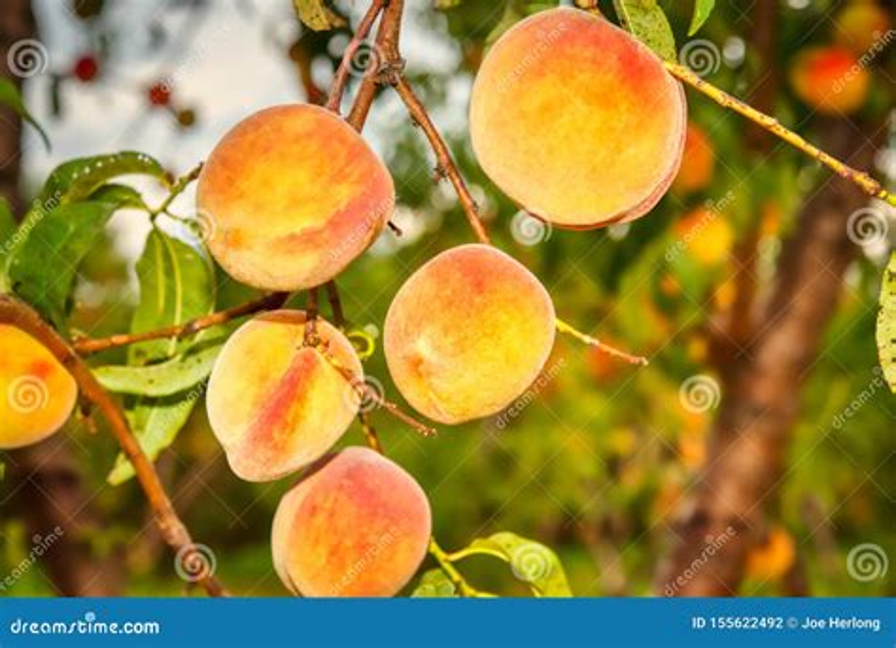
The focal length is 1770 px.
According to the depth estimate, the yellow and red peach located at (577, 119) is 563 mm from the camera.
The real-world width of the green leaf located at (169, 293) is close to 30 mm.
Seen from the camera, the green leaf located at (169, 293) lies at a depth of 704 mm.
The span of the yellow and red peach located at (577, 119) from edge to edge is 72 mm.
